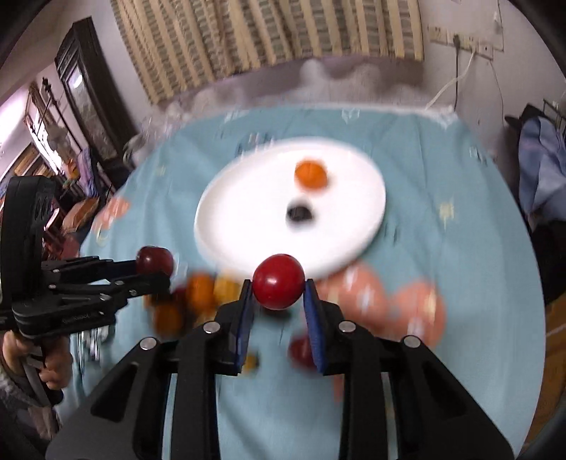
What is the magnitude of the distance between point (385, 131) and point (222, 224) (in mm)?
353

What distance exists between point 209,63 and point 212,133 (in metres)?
0.546

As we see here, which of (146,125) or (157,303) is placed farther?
(146,125)

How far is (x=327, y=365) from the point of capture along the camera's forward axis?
62mm

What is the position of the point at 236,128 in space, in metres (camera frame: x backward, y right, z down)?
(-0.522, -0.117, -0.273)

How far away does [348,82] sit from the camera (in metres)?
0.783

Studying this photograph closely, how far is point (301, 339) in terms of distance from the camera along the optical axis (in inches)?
6.55

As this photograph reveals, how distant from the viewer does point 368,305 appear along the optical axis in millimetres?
194

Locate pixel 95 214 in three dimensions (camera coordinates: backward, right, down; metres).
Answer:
(-1.395, -1.619, -0.149)

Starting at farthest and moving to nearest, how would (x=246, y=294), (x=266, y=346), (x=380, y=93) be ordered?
(x=380, y=93)
(x=266, y=346)
(x=246, y=294)

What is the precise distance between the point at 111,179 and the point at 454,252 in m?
2.241

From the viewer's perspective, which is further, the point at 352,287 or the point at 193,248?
the point at 193,248

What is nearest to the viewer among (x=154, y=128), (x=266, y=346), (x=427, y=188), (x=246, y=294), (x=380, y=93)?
(x=246, y=294)

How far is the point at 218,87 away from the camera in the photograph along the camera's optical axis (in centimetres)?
95.3

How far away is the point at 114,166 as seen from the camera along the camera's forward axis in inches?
53.57

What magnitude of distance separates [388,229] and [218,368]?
0.765 ft

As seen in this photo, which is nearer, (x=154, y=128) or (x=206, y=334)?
(x=206, y=334)

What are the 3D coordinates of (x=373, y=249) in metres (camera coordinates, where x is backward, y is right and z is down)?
(-0.229, 0.105, 0.020)

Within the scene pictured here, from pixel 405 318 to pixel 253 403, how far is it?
0.169 m

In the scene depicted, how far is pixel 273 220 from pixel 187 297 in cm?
14.8

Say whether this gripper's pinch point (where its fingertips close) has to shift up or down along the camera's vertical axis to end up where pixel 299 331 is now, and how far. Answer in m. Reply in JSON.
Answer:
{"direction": "down", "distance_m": 0.062}

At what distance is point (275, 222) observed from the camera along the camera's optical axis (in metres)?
0.290

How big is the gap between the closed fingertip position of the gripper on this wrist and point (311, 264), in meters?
0.112

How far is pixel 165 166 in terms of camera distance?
1.658 ft

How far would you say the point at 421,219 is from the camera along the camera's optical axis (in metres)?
0.229

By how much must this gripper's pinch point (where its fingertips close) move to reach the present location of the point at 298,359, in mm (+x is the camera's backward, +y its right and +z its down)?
(-30, 14, 71)

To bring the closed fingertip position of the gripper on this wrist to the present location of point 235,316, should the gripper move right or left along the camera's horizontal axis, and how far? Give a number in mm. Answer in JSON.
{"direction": "left", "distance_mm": 20}
